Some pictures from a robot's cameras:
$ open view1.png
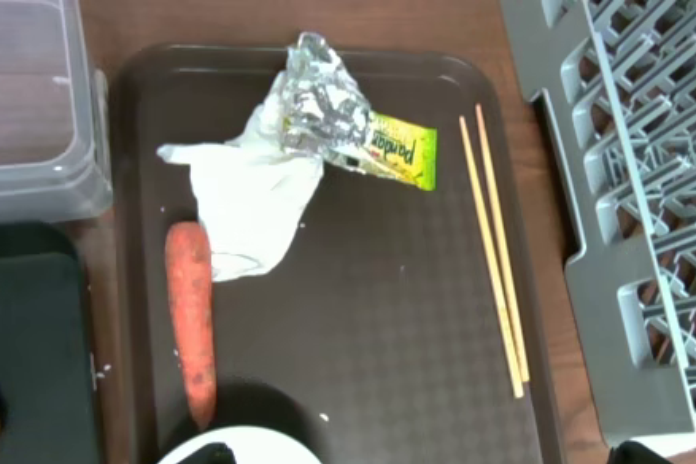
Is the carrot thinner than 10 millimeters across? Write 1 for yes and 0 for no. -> 0
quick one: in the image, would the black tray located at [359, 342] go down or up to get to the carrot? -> up
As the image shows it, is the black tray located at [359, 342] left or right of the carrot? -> right
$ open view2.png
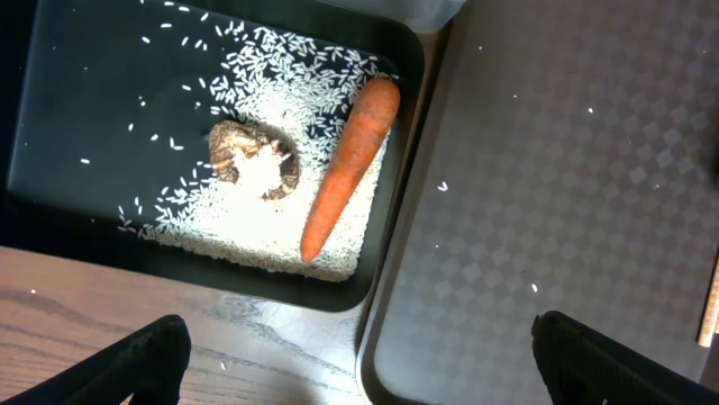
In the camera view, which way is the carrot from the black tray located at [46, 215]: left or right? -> right
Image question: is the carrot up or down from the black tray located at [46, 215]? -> up
